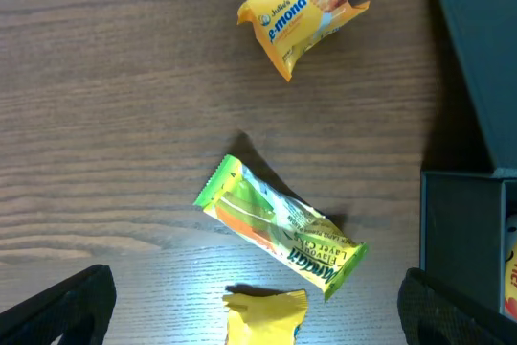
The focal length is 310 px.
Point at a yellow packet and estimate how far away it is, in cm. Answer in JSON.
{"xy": [267, 313], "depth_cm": 22.8}
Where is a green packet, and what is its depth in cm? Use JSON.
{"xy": [280, 227], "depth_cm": 22.2}
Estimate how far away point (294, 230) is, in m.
0.227
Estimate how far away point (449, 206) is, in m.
0.204
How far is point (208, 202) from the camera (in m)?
0.233
